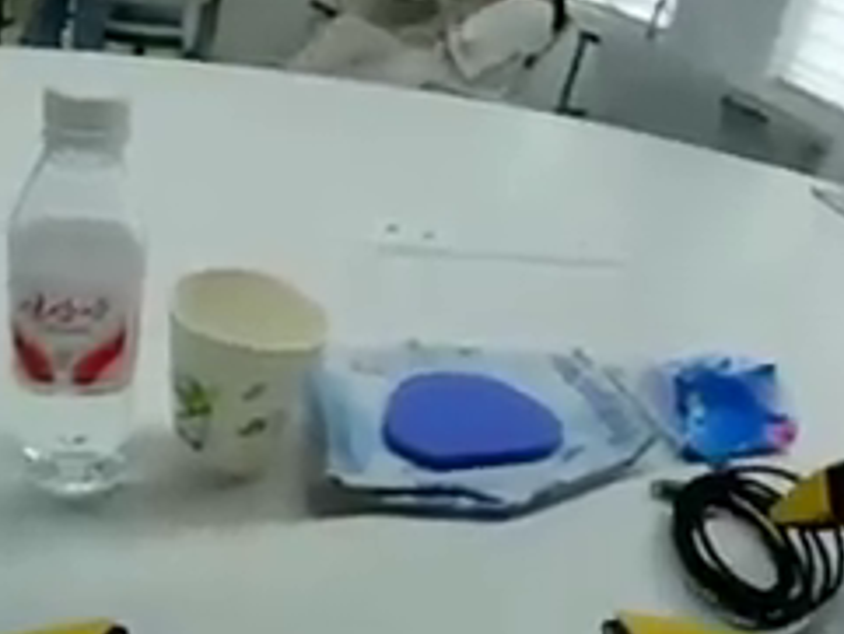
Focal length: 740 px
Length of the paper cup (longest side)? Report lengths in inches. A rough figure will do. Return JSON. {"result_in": 4}
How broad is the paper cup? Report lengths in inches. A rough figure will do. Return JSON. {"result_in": 2}
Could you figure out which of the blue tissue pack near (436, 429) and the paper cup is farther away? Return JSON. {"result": "blue tissue pack"}
